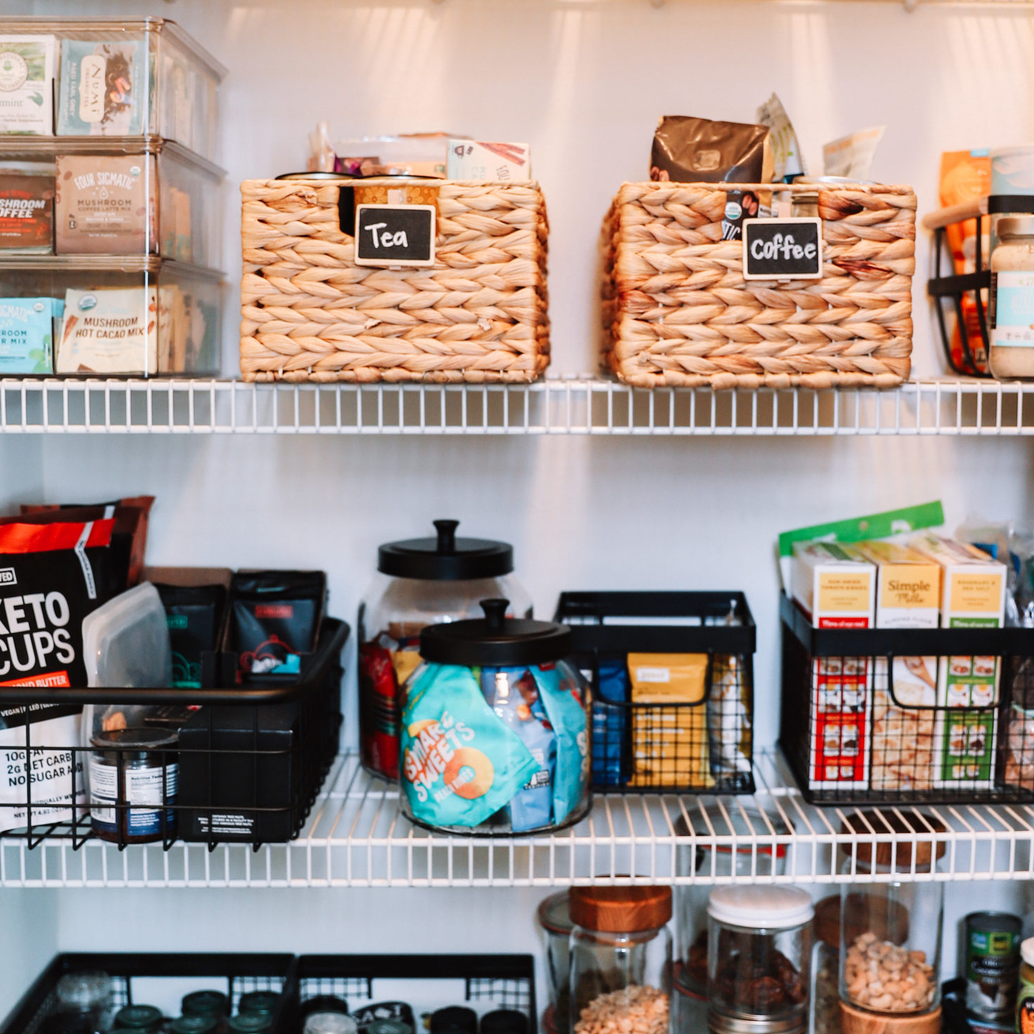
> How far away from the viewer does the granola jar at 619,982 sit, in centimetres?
177.0 cm
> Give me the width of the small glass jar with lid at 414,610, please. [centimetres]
14.4 cm
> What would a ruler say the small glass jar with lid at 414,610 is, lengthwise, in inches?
8.7 in
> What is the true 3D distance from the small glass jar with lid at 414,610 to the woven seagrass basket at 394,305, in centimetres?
33.4 cm
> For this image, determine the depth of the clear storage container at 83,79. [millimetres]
1603 mm
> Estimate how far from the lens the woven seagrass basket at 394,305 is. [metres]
1.557 m
